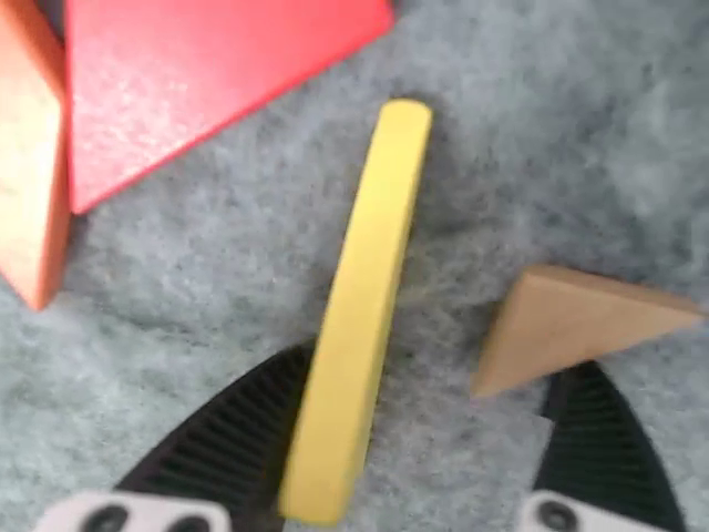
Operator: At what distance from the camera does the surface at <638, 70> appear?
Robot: approximately 0.080 meters
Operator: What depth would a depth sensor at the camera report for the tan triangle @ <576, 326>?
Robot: approximately 0.097 meters
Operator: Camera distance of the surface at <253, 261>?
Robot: approximately 0.104 meters
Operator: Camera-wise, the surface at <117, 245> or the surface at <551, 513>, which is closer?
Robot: the surface at <551, 513>
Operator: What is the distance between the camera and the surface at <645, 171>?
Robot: approximately 0.088 meters
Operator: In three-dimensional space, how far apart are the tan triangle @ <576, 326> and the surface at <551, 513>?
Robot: approximately 0.036 meters
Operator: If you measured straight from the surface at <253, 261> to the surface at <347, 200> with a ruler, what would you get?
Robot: approximately 0.024 meters
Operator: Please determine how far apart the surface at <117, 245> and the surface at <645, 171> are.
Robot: approximately 0.103 meters
